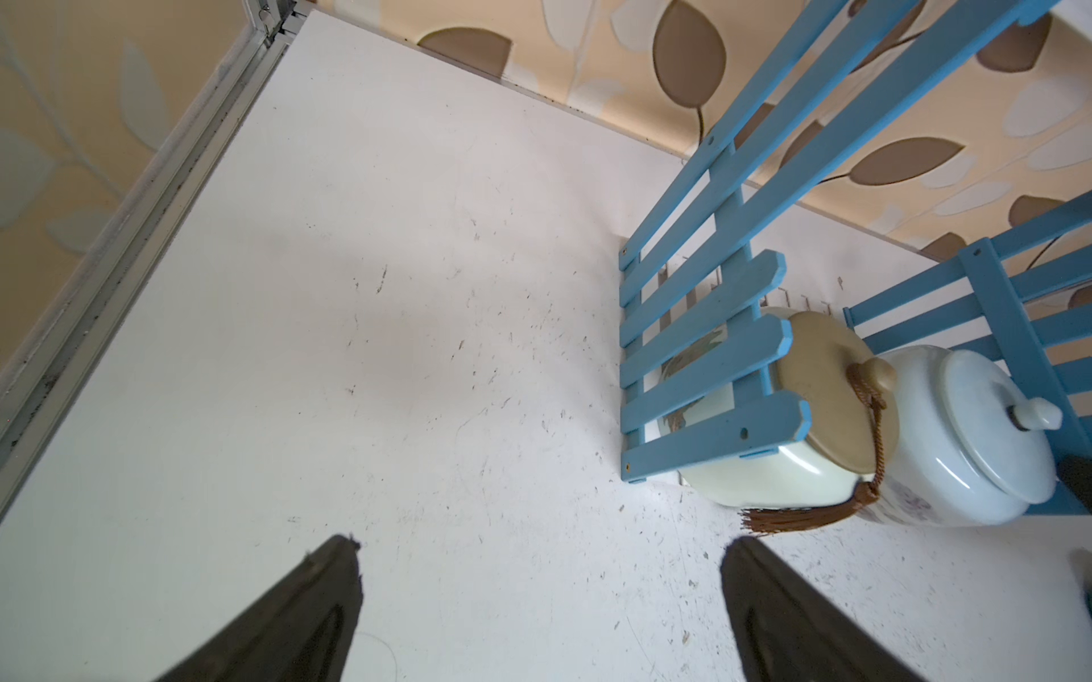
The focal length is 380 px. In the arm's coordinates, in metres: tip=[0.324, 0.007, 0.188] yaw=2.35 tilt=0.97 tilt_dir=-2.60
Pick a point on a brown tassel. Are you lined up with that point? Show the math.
Brown tassel: pixel (768, 522)
Where the gripper would land if it went straight down: (456, 547)
Error right in the picture: about 0.223 m
Error up in the picture: about 0.015 m
Picture right, in the arm's axes = (cos(yaw), sin(yaw)) = (cos(2.35), sin(2.35)) = (-0.703, 0.711)
Picture up, in the arm's axes = (-sin(yaw), cos(yaw)) = (-0.711, -0.703)
Move = error right * picture right + error up * picture up = 0.223 * (-0.703, 0.711) + 0.015 * (-0.711, -0.703) = (-0.167, 0.148) m
Goal = tip + move = (0.324, 0.007) + (-0.167, 0.148) = (0.157, 0.155) m
Distance to move = sqrt((-0.167)^2 + 0.148^2) = 0.223 m
Lined up (within 0.02 m)? 0.223 >= 0.02, so no
